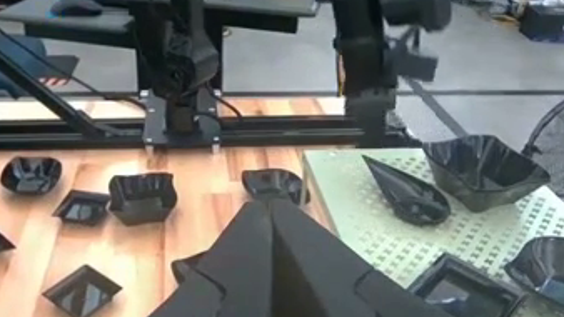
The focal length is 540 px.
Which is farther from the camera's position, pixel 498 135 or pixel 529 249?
pixel 498 135

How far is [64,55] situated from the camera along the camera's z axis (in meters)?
3.25

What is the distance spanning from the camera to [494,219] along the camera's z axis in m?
0.51

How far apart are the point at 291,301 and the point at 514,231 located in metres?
0.46

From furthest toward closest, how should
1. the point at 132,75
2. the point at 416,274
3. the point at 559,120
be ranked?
the point at 132,75 > the point at 559,120 > the point at 416,274

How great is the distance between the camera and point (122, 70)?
315.6cm

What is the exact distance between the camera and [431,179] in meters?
0.55

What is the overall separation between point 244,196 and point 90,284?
0.846ft

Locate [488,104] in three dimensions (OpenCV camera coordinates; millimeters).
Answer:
(1113, -301, 3105)

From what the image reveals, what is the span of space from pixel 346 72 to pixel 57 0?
89.9 centimetres

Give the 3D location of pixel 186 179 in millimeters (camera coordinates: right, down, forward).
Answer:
(-142, 30, 787)

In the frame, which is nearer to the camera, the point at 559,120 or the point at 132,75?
the point at 559,120

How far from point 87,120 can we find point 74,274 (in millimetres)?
318

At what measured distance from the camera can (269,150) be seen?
2.881 feet

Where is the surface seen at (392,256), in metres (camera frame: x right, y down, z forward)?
(0.088, 0.078, 0.456)

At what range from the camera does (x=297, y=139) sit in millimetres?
904

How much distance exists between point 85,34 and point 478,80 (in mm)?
2739

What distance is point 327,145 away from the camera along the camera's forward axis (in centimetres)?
91.5

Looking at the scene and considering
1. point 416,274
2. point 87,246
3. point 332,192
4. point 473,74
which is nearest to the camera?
point 416,274

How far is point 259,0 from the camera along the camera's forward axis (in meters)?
1.14

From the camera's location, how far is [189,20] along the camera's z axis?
0.77 m

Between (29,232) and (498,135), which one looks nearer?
(29,232)

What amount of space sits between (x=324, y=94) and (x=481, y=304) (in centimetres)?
266.3
